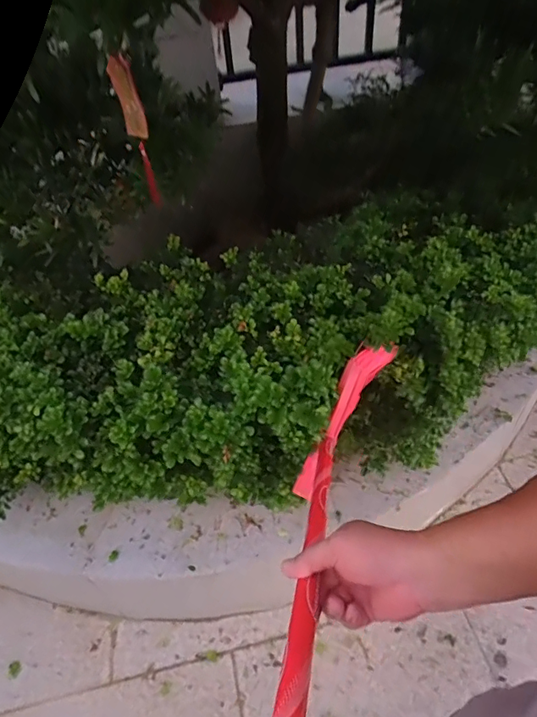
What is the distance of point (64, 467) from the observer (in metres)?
0.938

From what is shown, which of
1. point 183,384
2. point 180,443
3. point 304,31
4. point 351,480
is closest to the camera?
point 180,443

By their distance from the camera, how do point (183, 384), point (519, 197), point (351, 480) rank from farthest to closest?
point (351, 480)
point (519, 197)
point (183, 384)

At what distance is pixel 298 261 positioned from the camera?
1072 millimetres

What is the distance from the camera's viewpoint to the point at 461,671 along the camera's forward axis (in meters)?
1.114

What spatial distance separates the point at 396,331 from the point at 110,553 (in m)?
0.791

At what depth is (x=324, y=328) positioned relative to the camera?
2.755ft

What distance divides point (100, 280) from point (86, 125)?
1.011ft

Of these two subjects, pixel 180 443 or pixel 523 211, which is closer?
pixel 180 443

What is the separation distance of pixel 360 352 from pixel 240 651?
85.6cm

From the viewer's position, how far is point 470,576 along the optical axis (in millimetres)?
377

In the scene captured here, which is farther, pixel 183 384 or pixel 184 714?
pixel 184 714

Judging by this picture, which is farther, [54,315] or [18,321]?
[54,315]

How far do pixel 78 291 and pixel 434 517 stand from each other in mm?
1116

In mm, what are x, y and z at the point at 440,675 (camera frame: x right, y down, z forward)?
(405, 750, 1114)

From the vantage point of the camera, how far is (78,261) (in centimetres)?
114.8

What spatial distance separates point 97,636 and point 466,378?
110.6cm

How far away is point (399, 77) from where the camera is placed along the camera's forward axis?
168.9cm

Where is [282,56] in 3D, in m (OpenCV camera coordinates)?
(0.036, -0.783, 1.222)

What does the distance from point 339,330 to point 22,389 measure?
54.1cm

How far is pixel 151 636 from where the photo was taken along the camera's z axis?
1.214 meters

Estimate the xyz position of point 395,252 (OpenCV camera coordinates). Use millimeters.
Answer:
(264, -220, 976)

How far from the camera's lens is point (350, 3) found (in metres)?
1.693
